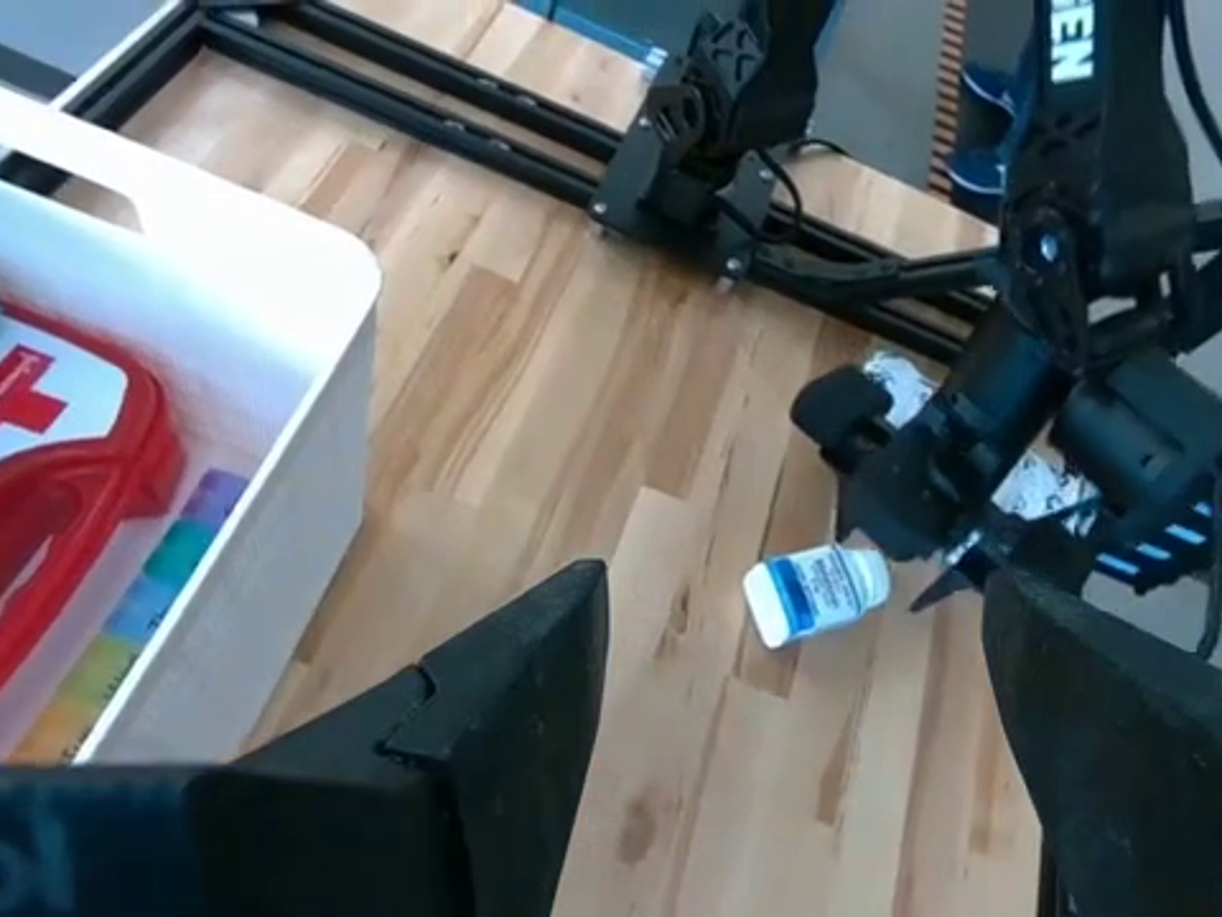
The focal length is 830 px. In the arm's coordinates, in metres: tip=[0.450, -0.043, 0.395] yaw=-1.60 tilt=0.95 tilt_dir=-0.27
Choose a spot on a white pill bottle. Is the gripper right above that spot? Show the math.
White pill bottle: pixel (815, 587)
Going straight down, the gripper lands at: (522, 889)
Error right in the image ≈ 0.142 m
Error up in the image ≈ 0.158 m
Image right, in the arm's axes = (cos(yaw), sin(yaw)) = (cos(-1.60), sin(-1.60)) = (-0.029, -1.000)
Image up, in the arm's axes = (-sin(yaw), cos(yaw)) = (1.000, -0.029)
Move = error right × image right + error up × image up = 0.142 × (-0.029, -1.000) + 0.158 × (1.000, -0.029) = (0.154, -0.147) m
Goal = tip + move = (0.450, -0.043) + (0.154, -0.147) = (0.604, -0.190) m
Distance to move = √(0.154² + (-0.147)²) = 0.213 m
Lined up (within 0.02 m)? 0.213 ≥ 0.02, so no
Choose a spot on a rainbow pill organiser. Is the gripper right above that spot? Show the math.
Rainbow pill organiser: pixel (215, 485)
Going straight down, the gripper lands at: (522, 889)
Error right in the image ≈ -0.192 m
Error up in the image ≈ 0.186 m
Image right, in the arm's axes = (cos(yaw), sin(yaw)) = (cos(-1.60), sin(-1.60)) = (-0.029, -1.000)
Image up, in the arm's axes = (-sin(yaw), cos(yaw)) = (1.000, -0.029)
Move = error right × image right + error up × image up = -0.192 × (-0.029, -1.000) + 0.186 × (1.000, -0.029) = (0.192, 0.187) m
Goal = tip + move = (0.450, -0.043) + (0.192, 0.187) = (0.642, 0.144) m
Distance to move = √(0.192² + 0.187²) = 0.268 m
Lined up (within 0.02 m)? 0.268 ≥ 0.02, so no
